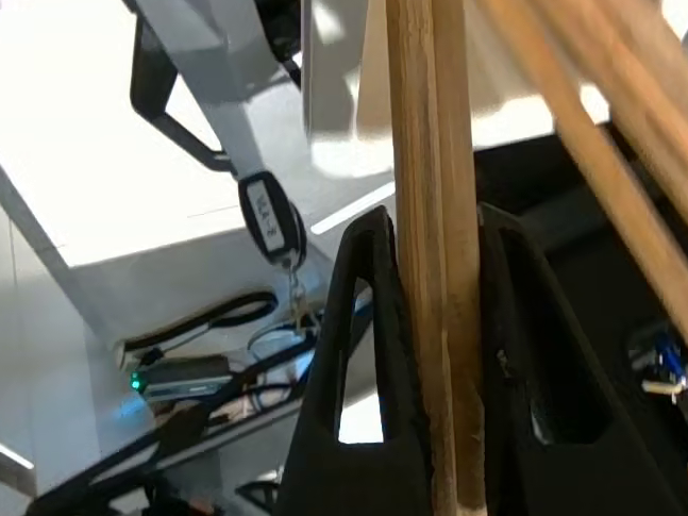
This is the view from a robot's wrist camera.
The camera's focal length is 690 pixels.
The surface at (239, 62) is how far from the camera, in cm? 57.7 centimeters
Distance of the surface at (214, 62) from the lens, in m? 0.569 meters
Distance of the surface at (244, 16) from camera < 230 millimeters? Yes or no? no
